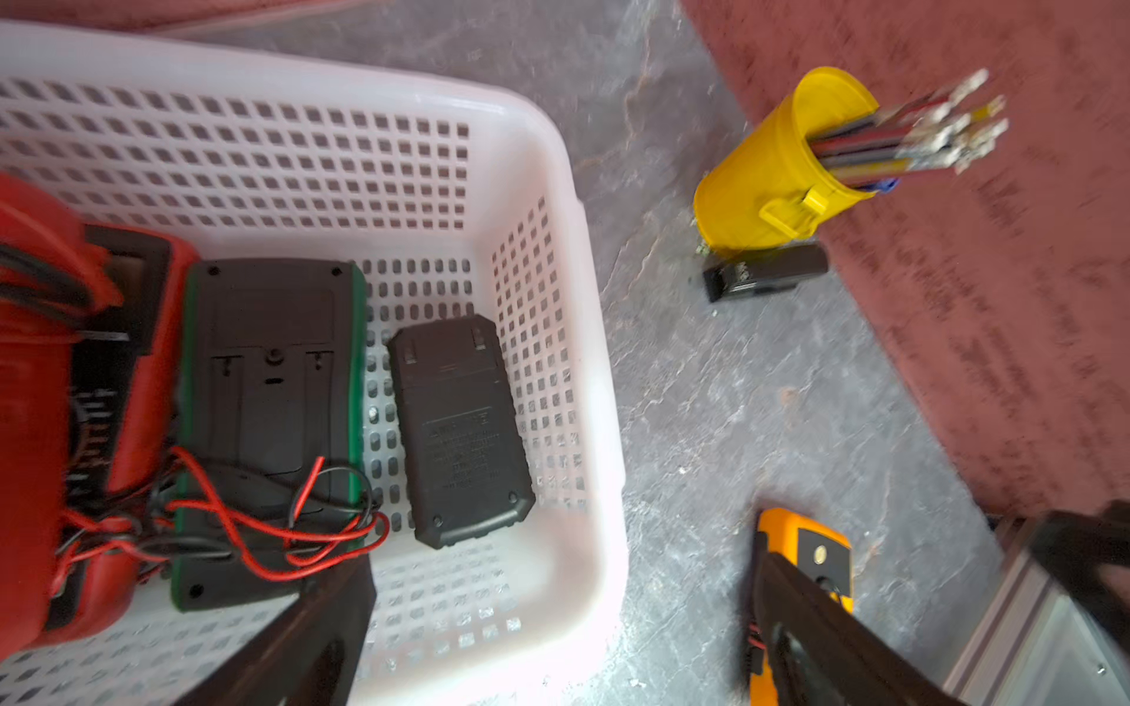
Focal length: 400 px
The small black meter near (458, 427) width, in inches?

2.5 in

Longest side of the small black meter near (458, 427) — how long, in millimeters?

116 mm

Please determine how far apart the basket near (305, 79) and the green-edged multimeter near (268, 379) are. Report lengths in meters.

0.141 m

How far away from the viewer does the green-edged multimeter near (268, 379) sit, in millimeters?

212 mm

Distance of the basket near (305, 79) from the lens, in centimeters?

18.6 cm

